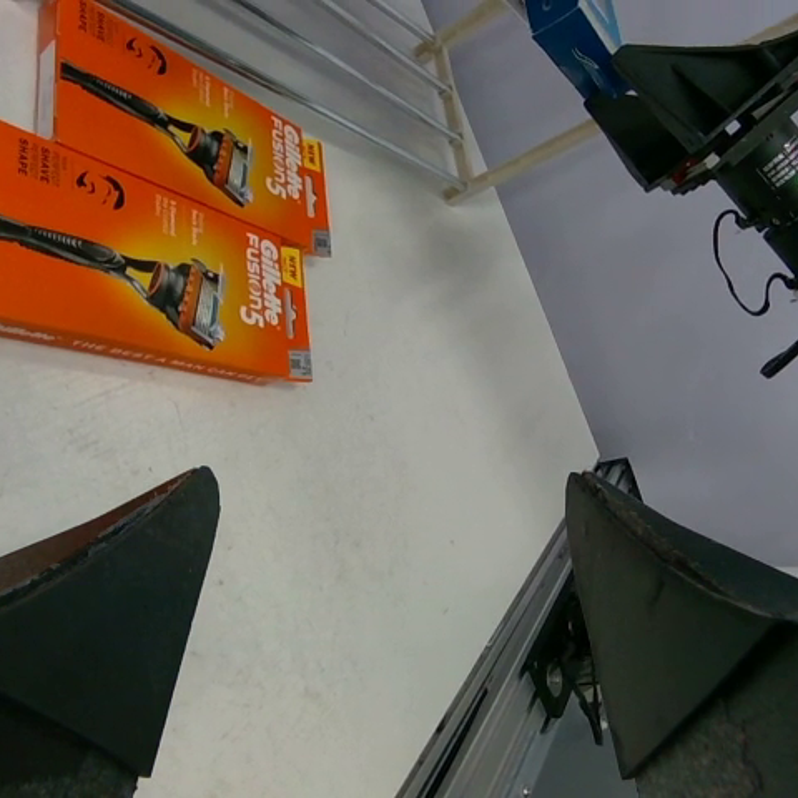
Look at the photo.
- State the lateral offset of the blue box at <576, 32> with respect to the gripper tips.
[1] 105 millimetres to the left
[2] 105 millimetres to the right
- [2] 105 millimetres to the right
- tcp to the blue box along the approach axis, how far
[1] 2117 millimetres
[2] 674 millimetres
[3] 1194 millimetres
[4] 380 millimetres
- [4] 380 millimetres
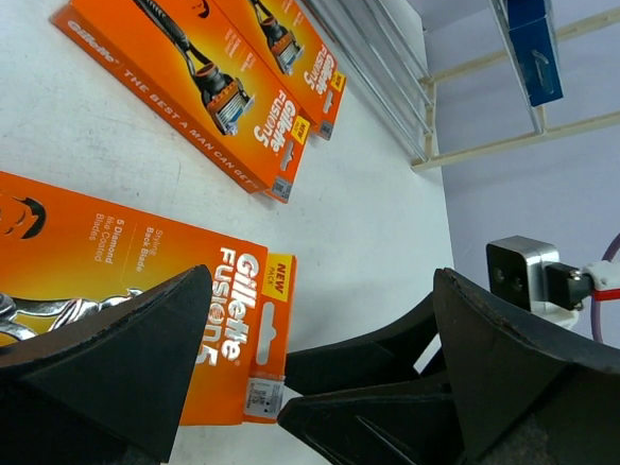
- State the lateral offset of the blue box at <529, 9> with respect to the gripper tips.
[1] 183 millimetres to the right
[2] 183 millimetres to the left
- [1] 183 millimetres to the right
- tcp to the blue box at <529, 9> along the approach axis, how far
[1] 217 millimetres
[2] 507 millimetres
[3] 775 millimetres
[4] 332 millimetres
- [4] 332 millimetres
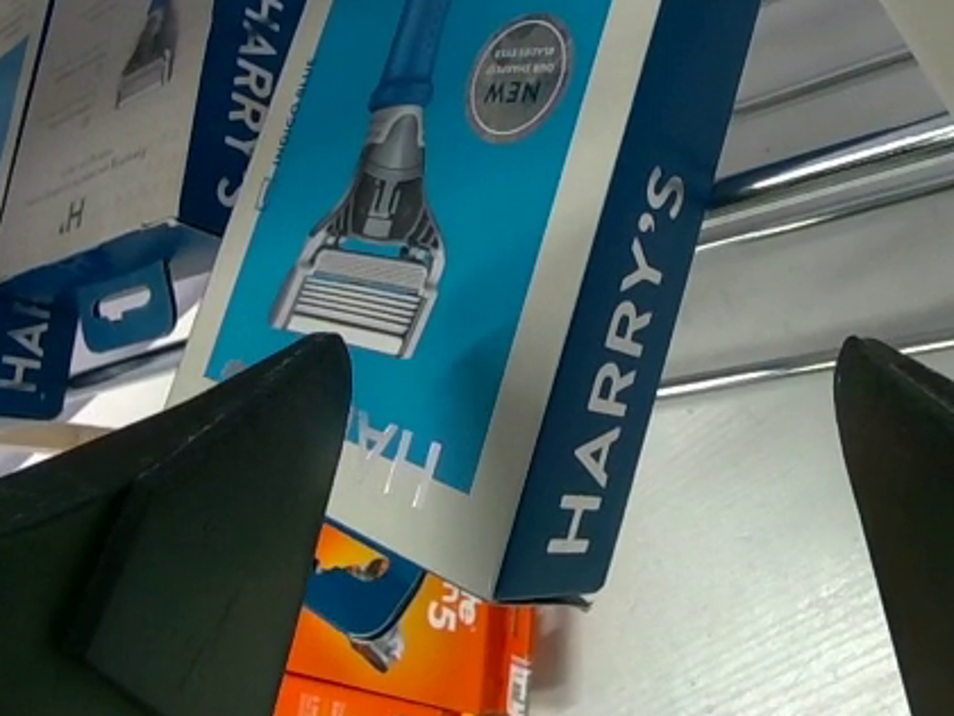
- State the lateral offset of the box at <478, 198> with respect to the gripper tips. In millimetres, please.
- 20 millimetres to the left
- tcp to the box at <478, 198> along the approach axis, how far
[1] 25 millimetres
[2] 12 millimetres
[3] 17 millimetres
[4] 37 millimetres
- [4] 37 millimetres
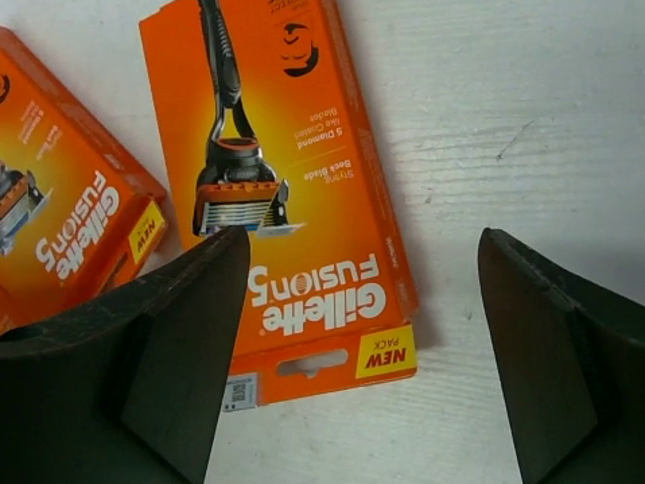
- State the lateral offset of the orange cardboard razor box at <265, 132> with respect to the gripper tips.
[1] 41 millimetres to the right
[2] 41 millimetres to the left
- [2] 41 millimetres to the left
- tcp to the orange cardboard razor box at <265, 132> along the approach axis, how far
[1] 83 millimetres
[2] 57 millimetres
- [1] 83 millimetres
